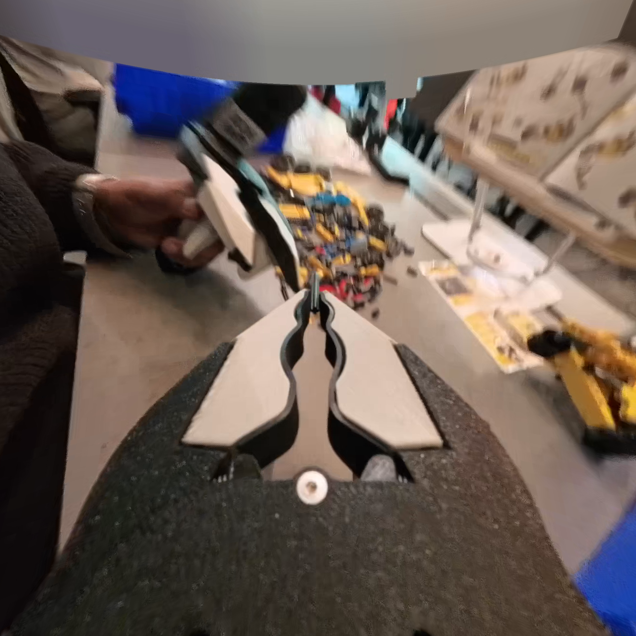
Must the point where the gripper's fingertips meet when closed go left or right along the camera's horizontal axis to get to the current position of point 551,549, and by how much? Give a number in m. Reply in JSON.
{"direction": "right", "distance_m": 0.041}

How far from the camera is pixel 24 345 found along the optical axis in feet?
0.580

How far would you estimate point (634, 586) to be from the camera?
14.9 centimetres

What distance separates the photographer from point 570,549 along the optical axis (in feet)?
0.655

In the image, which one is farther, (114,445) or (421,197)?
(421,197)

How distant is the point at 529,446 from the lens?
0.248 metres

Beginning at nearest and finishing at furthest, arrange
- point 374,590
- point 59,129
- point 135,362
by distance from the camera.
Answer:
point 374,590, point 135,362, point 59,129

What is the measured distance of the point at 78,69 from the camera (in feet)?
2.388

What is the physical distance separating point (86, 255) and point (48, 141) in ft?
2.782

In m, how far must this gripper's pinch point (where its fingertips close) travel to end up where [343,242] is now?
0.263

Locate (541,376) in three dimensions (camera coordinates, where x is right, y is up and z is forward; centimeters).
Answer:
(26.3, -6.9, 31.4)

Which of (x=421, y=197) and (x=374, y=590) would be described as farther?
(x=421, y=197)

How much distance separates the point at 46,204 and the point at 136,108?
31.7 cm

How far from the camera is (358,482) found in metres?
0.053

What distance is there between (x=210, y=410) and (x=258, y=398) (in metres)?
0.013

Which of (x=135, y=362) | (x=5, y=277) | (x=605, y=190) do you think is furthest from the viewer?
(x=605, y=190)

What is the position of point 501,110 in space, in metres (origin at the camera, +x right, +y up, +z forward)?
(0.244, 0.277, 0.356)

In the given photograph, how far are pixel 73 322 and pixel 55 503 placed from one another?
132 mm

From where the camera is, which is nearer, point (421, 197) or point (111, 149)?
point (111, 149)

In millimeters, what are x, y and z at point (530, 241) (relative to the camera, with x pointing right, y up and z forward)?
(1409, 504, 1769)

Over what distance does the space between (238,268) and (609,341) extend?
13.86 inches

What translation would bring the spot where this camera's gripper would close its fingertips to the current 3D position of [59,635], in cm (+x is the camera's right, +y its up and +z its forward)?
(-3.6, -5.8, -11.6)

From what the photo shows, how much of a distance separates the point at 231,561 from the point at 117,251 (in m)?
0.302

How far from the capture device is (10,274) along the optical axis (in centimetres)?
16.9

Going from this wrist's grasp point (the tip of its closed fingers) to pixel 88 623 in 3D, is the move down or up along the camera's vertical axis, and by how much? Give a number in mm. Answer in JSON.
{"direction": "down", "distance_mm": 57}

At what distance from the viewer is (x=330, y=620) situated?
3.8cm

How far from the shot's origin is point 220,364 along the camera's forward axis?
3.39 inches
